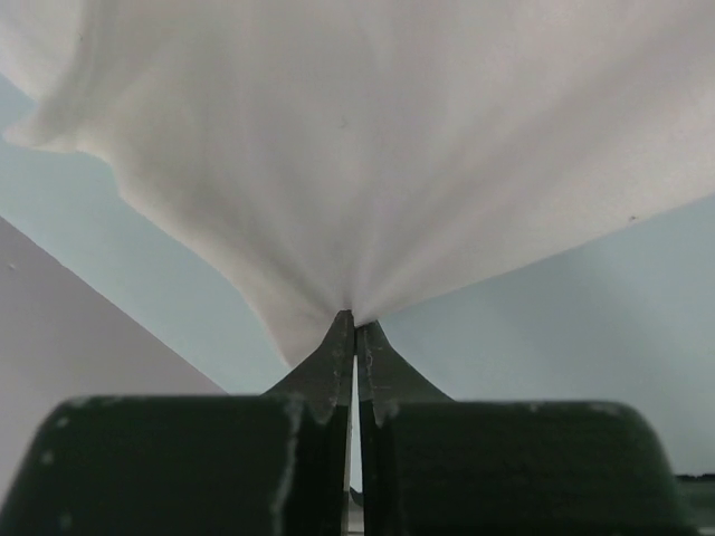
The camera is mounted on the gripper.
Using depth, how far is the spot at pixel (434, 75) from the white t-shirt near (369, 145)? Give it in centimeters. Not visible? Then just say "absent".
2.5 cm
